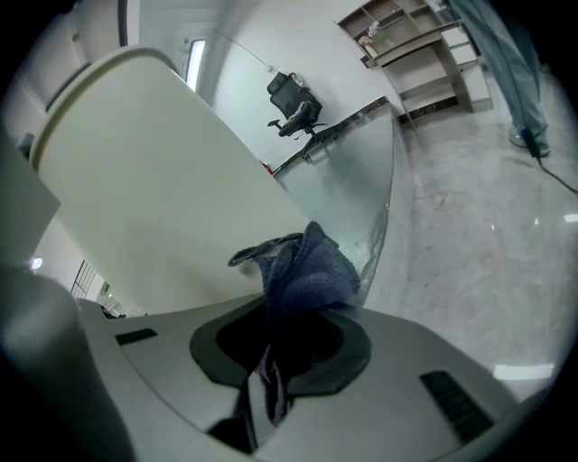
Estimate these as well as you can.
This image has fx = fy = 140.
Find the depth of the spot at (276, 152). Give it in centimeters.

Around 255.6 centimeters.

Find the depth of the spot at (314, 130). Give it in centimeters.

Around 173.5 centimeters.

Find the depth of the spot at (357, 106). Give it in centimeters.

Around 122.9 centimeters.

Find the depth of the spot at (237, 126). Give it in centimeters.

Around 244.6 centimeters.

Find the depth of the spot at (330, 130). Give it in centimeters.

Around 164.9 centimeters.

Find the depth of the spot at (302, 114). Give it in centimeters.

Around 120.0 centimeters.

